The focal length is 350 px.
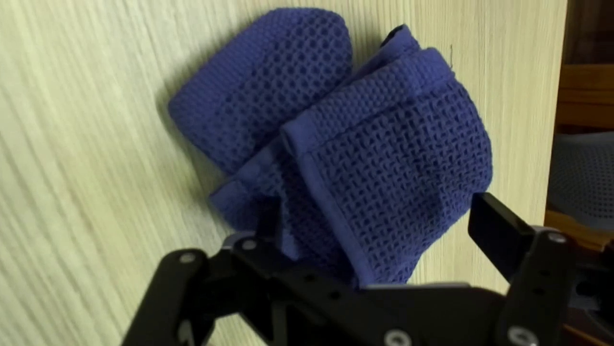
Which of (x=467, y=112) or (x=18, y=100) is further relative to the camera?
(x=467, y=112)

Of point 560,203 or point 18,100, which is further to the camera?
point 560,203

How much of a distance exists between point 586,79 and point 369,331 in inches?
46.99

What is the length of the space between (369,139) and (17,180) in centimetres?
13.5

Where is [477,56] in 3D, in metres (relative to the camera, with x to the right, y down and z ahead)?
(0.144, -0.097, 0.302)

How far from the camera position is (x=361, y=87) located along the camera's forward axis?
0.149m

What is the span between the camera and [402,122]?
0.153 metres

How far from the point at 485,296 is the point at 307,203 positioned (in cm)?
9.0

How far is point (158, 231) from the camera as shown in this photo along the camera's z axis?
161 mm

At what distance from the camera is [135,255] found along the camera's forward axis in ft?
0.515

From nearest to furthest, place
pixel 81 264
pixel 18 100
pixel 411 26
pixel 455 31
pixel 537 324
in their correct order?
1. pixel 537 324
2. pixel 18 100
3. pixel 81 264
4. pixel 411 26
5. pixel 455 31

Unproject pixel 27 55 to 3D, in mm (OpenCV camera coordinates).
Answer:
(-98, -39, 121)

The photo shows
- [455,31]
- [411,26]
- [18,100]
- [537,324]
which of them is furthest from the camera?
[455,31]

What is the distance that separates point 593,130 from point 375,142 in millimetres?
1131

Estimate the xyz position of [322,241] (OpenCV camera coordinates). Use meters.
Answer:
(0.006, 0.036, 0.175)

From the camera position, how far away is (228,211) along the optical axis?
0.504ft

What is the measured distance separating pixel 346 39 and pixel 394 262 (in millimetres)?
104

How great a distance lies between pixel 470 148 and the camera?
0.163m

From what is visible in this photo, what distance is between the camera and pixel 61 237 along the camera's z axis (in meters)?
0.138

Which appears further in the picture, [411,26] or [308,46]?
[411,26]

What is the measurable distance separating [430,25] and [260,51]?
157mm

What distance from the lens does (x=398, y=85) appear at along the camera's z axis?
0.149 meters

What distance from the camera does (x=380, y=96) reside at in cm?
15.1
